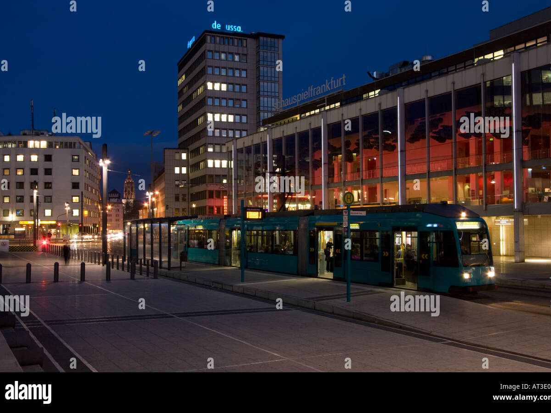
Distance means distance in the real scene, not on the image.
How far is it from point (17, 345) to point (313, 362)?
5353 mm

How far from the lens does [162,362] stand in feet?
27.0

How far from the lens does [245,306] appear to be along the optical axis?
1521cm

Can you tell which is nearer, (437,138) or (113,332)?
(113,332)

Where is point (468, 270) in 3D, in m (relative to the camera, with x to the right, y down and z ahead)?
(6.17, 2.06, 15.73)

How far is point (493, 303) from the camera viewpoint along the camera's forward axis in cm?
1532

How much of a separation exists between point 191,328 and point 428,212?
363 inches

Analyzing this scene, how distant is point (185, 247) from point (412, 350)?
87.1ft

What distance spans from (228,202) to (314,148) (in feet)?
57.1

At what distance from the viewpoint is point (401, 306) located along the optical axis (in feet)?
46.2

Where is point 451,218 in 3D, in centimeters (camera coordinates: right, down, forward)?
(576, 40, 1606)

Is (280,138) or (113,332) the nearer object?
(113,332)

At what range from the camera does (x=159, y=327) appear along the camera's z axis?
1157cm

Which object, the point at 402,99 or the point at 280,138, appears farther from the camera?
the point at 280,138

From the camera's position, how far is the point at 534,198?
1241 inches

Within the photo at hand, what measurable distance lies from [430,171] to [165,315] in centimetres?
2849

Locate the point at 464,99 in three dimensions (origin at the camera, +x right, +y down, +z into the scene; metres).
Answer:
(13.49, -7.66, 35.04)

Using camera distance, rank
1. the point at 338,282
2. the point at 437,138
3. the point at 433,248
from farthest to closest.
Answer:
the point at 437,138 → the point at 338,282 → the point at 433,248

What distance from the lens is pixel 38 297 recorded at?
55.0ft

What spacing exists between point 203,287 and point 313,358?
12.4 metres

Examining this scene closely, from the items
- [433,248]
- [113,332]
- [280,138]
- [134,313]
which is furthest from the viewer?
[280,138]

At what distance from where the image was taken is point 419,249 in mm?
16801

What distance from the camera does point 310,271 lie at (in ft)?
73.9
